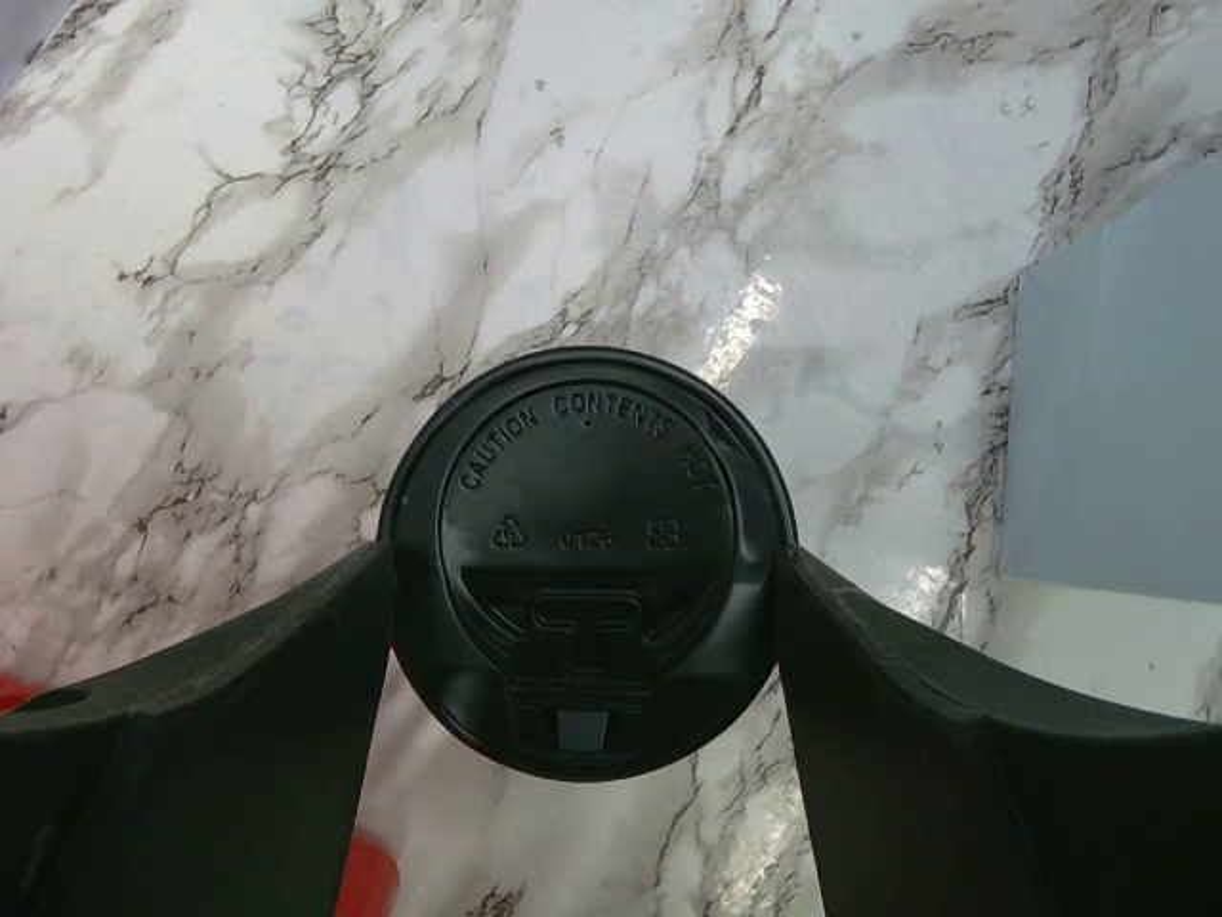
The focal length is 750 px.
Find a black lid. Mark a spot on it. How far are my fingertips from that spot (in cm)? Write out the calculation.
Where the fingertips would meet: at (584, 562), depth ≈ 14.9 cm
Black lid: at (587, 514), depth ≈ 14.7 cm
Forward = object depth - fingertip depth = 14.7 - 14.9 = -0.2 cm
Right of the fingertips ≈ 0.1 cm
Down from the fingertips ≈ -0.9 cm
Straight-line distance = √(forward² + right² + down²) = √((-0.2)² + 0.1² + (-0.9)²) = 0.9 cm
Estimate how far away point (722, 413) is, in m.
0.152
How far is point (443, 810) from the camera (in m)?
0.261
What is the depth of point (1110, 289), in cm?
21.4
